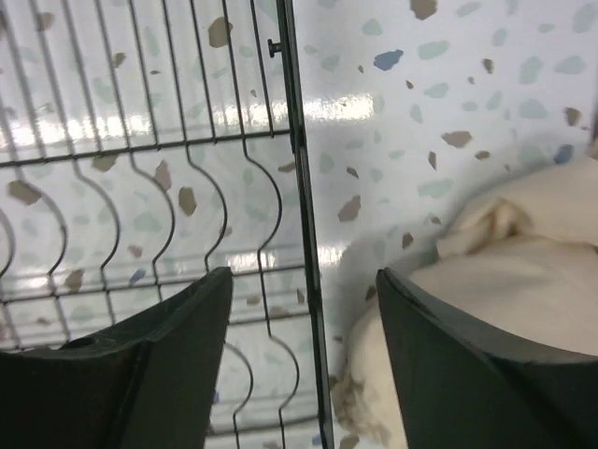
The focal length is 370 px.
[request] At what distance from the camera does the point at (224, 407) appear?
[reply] 303 millimetres.
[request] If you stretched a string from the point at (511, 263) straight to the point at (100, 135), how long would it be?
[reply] 274 millimetres.
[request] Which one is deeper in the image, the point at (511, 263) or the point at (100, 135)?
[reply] The point at (100, 135).
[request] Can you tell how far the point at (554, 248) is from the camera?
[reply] 219 millimetres.
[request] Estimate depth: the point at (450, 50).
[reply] 242 millimetres.
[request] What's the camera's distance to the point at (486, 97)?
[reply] 250 millimetres.
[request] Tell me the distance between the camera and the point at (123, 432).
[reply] 67 millimetres.
